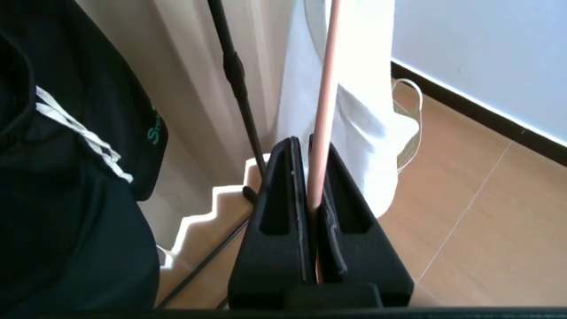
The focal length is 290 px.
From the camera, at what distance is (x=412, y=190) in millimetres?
1197

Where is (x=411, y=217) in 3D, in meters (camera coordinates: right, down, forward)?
(0.519, 0.231, 1.135)

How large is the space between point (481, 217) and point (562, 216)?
273 millimetres

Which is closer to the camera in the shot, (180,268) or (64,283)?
(64,283)

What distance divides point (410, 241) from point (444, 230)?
0.449 feet

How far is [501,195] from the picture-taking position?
3.722 feet

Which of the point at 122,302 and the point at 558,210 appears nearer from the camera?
the point at 122,302

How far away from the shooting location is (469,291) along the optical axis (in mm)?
964

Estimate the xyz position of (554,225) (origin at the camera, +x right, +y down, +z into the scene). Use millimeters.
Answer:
(1001, 243, 1044)

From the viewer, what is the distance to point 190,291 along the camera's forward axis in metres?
1.080

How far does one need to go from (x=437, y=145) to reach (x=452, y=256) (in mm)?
507

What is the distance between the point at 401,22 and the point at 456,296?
1.191 metres

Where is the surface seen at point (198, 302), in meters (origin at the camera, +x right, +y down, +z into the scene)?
(-0.304, 0.530, 1.054)

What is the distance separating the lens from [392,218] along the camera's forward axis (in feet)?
3.751

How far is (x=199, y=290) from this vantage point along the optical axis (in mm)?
1080

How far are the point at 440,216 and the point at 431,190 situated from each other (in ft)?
0.374

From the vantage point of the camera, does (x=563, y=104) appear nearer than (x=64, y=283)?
No

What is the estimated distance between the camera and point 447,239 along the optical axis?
1.068 metres

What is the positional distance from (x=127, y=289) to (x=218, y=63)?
56.3 centimetres

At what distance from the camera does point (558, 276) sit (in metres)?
0.954

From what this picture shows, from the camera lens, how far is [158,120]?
0.634 m
